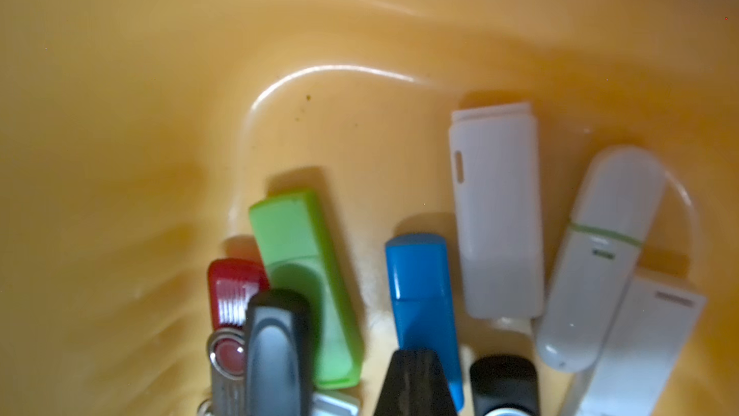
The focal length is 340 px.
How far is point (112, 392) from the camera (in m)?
0.093
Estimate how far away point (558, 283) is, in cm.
8.9
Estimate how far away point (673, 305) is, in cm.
8.5
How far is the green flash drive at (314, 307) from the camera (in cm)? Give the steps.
Actual size ≈ 5.9 cm
Edge pixels: (279, 194), (340, 388)
Size in the image = √((340 − 279)² + (388 − 194)²) = 203 px
Distance from the camera = focal length × actual size / size in the image = 340 × 5.9 / 203 = 9.9 cm
